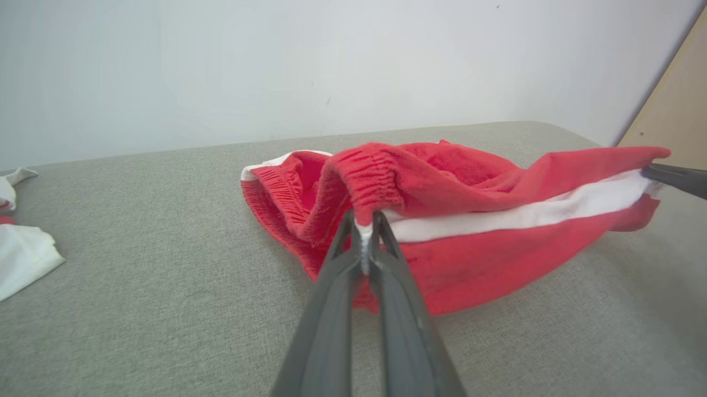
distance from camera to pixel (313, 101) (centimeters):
56
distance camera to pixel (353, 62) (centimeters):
55
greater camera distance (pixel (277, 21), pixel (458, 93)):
pixel (458, 93)
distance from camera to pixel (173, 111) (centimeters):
48
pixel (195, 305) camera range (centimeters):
18
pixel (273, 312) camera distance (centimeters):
18
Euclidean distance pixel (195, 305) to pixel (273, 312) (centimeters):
5
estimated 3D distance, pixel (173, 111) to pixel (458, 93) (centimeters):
64
